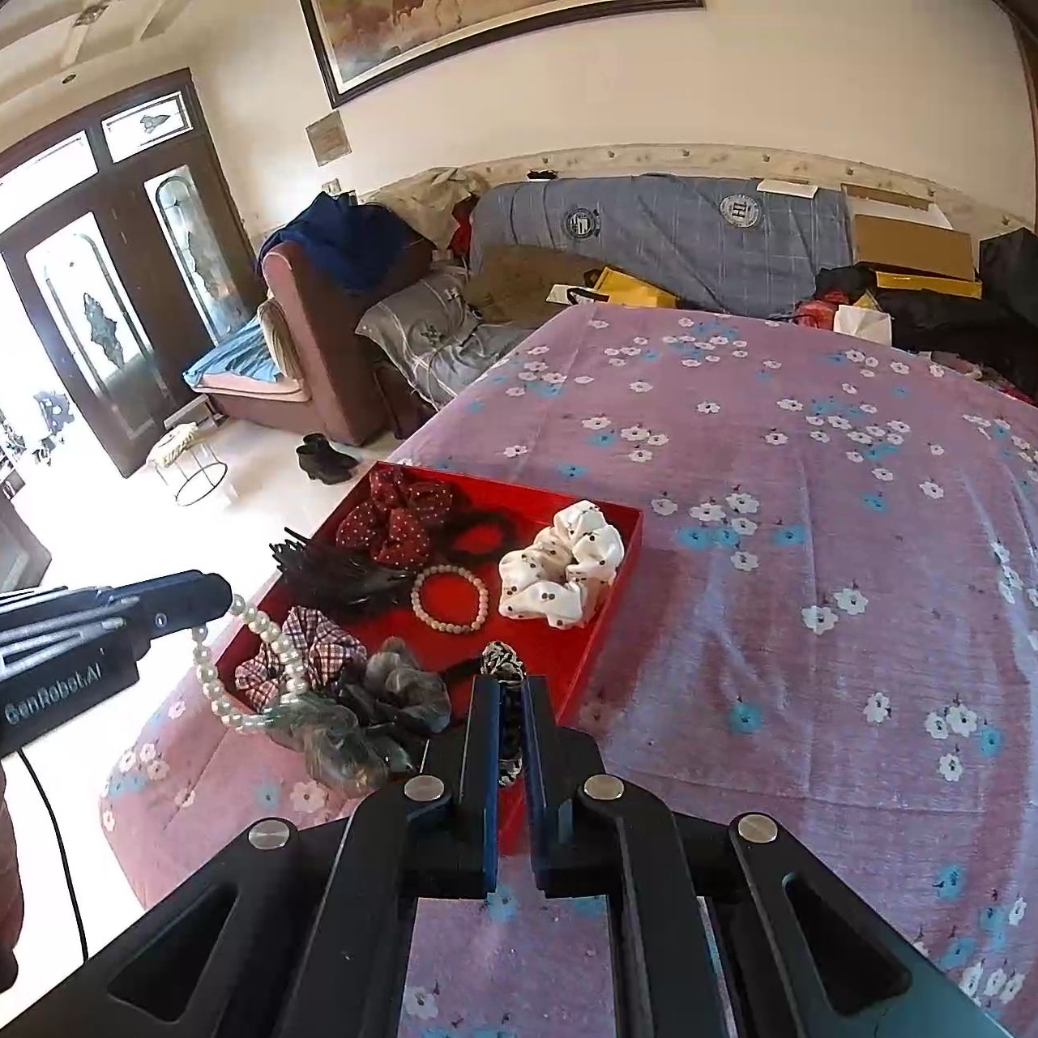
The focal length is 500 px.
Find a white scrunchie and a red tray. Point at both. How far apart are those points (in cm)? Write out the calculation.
White scrunchie: pixel (552, 568), depth ≈ 32.4 cm
Red tray: pixel (565, 656), depth ≈ 30.1 cm
Difference in the image plane ≈ 5.4 cm
Depth difference = 32.4 − 30.1 = 2.3 cm
Total distance = √(difference in the image plane² + depth difference²) = √(5.4² + 2.3²) = 5.9 cm
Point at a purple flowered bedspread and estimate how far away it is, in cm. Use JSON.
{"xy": [849, 642], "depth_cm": 26.1}
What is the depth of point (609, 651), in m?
0.30
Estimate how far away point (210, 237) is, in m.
2.49
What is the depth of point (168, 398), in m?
2.75
